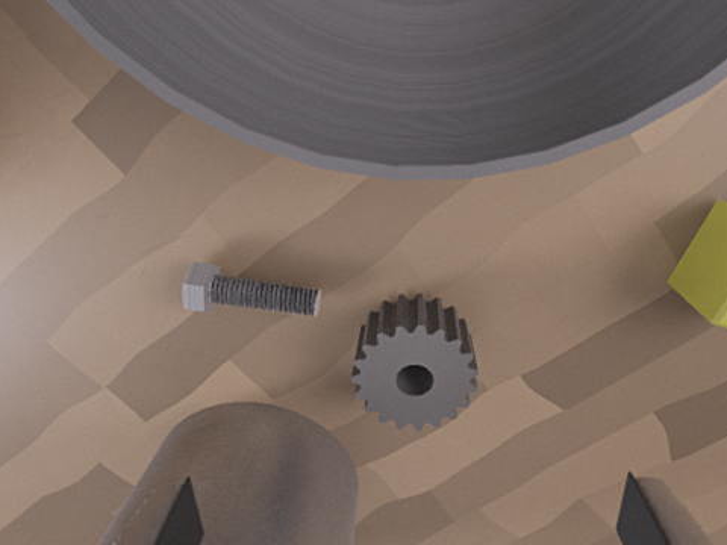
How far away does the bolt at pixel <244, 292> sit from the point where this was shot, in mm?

Approx. 172 millimetres

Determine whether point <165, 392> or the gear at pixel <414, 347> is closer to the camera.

The gear at pixel <414, 347>

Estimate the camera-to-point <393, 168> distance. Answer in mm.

Approx. 108 millimetres

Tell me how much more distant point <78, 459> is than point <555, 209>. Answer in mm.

Approx. 61 millimetres

